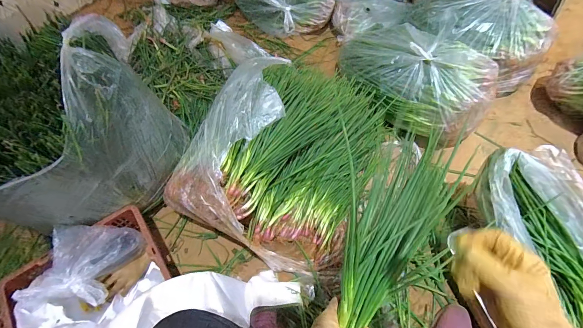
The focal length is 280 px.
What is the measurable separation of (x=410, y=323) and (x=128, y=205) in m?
0.794

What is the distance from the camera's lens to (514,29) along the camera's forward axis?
3.014 ft

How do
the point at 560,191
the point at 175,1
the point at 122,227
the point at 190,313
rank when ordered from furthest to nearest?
the point at 175,1, the point at 122,227, the point at 560,191, the point at 190,313

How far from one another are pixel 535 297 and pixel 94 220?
84.5cm

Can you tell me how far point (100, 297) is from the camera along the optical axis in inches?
24.25

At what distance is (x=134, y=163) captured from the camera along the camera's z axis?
646 mm

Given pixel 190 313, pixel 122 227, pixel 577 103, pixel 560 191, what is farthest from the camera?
pixel 577 103

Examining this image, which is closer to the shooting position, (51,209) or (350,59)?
(51,209)

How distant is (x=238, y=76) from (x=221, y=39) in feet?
1.405

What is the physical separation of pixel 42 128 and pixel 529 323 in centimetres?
71.1

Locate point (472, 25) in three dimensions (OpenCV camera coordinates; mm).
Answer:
(625, -478, 966)

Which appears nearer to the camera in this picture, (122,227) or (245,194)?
(245,194)

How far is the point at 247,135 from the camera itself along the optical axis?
2.196ft

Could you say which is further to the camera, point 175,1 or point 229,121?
point 175,1

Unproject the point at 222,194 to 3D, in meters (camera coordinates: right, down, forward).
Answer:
(-0.158, 0.069, 0.642)

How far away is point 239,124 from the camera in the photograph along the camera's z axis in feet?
2.213

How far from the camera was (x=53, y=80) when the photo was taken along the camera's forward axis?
54.6cm

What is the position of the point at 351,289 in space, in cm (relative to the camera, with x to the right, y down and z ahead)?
(9.2, 19.1, 42.6)

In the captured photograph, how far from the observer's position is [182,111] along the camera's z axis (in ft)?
3.219

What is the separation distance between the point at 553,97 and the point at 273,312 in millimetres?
1157

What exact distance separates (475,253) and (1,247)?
115.3 cm

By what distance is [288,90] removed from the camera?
0.746 metres

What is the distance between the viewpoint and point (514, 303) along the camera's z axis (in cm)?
24.9
